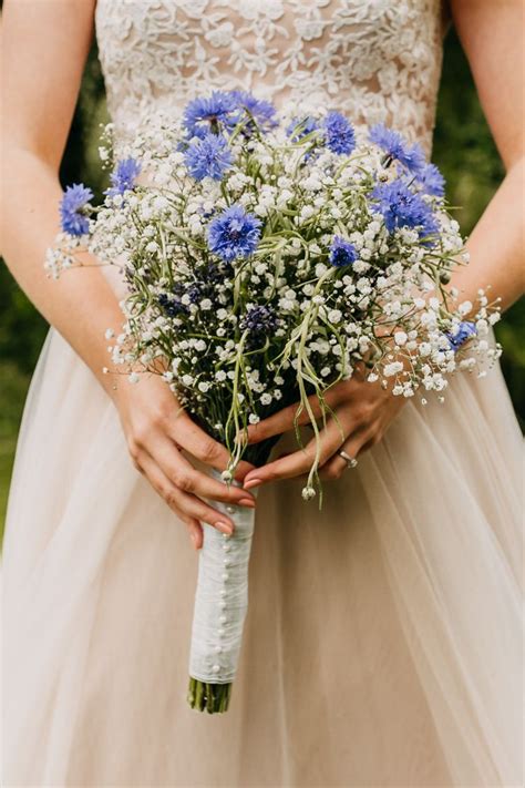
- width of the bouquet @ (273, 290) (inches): 12.4
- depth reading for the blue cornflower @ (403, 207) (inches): 39.2
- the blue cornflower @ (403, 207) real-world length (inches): 2.0
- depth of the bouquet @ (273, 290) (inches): 39.8
